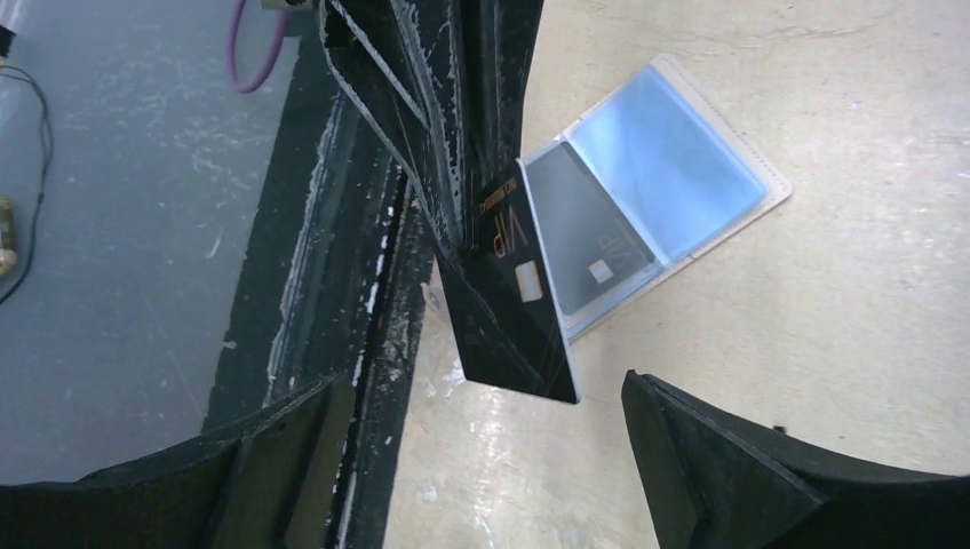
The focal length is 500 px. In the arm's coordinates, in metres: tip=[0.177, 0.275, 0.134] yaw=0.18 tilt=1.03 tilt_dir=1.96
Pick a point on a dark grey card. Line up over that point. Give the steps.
Dark grey card: at (586, 239)
Going straight down, the gripper lands at: (567, 370)
Gap right in the image: about 0.014 m
Gap up in the image: about 0.067 m
Image right, in the arm's axes = (cos(yaw), sin(yaw)) = (cos(0.18), sin(0.18)) = (0.984, 0.179)
Image up, in the arm's axes = (-sin(yaw), cos(yaw)) = (-0.179, 0.984)
Move = gap right * image right + gap up * image up = 0.014 * (0.984, 0.179) + 0.067 * (-0.179, 0.984) = (0.002, 0.068) m
Goal = tip + move = (0.177, 0.275) + (0.002, 0.068) = (0.179, 0.343) m
Length of the move = sqrt(0.002^2 + 0.068^2) = 0.068 m
Lined up before moving (within 0.02 m)? 0.068 >= 0.02, so no
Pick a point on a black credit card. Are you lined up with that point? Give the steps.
Black credit card: at (509, 297)
Going straight down, the gripper lands at: (567, 370)
Gap right in the image: about 0.015 m (as if seen from straight overhead; perspective puts the point's pixel left of the landing spot)
Gap up in the image: about 0.017 m
Image right, in the arm's axes = (cos(yaw), sin(yaw)) = (cos(0.18), sin(0.18)) = (0.984, 0.179)
Image up, in the arm's axes = (-sin(yaw), cos(yaw)) = (-0.179, 0.984)
Move = gap right * image right + gap up * image up = 0.015 * (0.984, 0.179) + 0.017 * (-0.179, 0.984) = (0.012, 0.019) m
Goal = tip + move = (0.177, 0.275) + (0.012, 0.019) = (0.189, 0.294) m
Length of the move = sqrt(0.012^2 + 0.019^2) = 0.022 m
Lined up (within 0.02 m)? 0.022 >= 0.02, so no
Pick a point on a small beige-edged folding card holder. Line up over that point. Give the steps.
Small beige-edged folding card holder: at (676, 150)
Going straight down, the gripper lands at: (567, 370)
Gap right in the image: about 0.062 m
Gap up in the image: about 0.111 m
Image right, in the arm's axes = (cos(yaw), sin(yaw)) = (cos(0.18), sin(0.18)) = (0.984, 0.179)
Image up, in the arm's axes = (-sin(yaw), cos(yaw)) = (-0.179, 0.984)
Move = gap right * image right + gap up * image up = 0.062 * (0.984, 0.179) + 0.111 * (-0.179, 0.984) = (0.041, 0.120) m
Goal = tip + move = (0.177, 0.275) + (0.041, 0.120) = (0.218, 0.395) m
Length of the move = sqrt(0.041^2 + 0.120^2) = 0.127 m
Lined up before moving (within 0.02 m)? 0.127 >= 0.02, so no
